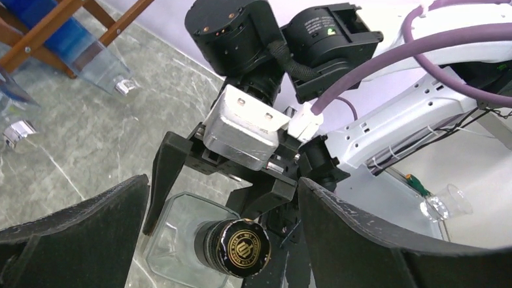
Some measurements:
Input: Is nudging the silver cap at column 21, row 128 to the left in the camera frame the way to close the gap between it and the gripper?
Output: No
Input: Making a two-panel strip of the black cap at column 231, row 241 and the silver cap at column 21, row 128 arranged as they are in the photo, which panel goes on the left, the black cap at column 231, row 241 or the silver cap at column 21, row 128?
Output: The silver cap
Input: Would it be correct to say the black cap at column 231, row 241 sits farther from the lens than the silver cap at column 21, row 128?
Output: No
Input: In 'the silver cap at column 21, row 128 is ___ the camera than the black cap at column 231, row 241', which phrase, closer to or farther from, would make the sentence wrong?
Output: Closer to
